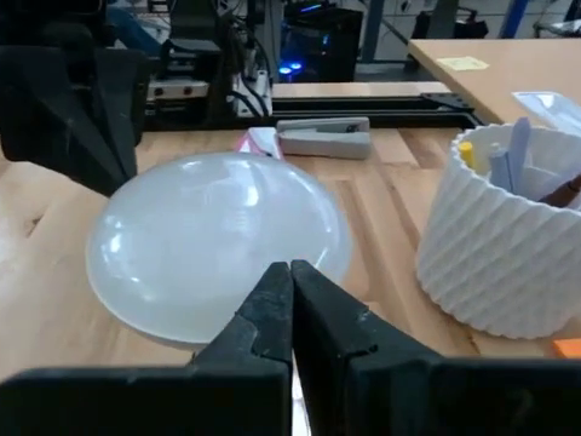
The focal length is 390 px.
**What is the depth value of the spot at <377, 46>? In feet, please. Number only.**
10.0

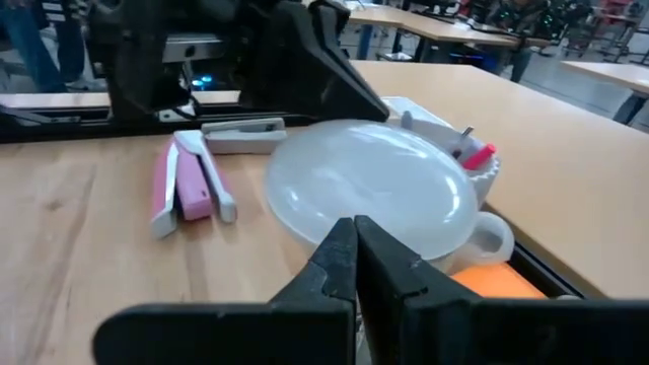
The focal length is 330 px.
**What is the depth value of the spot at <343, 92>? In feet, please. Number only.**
0.6

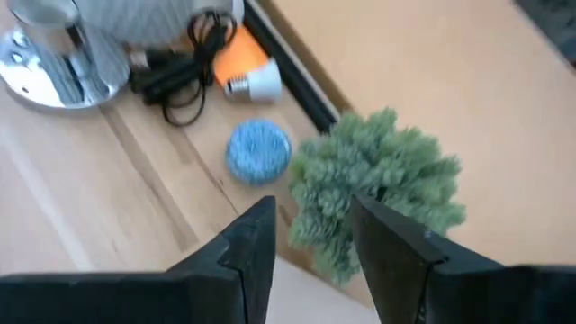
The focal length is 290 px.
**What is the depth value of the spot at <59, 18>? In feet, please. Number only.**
0.7

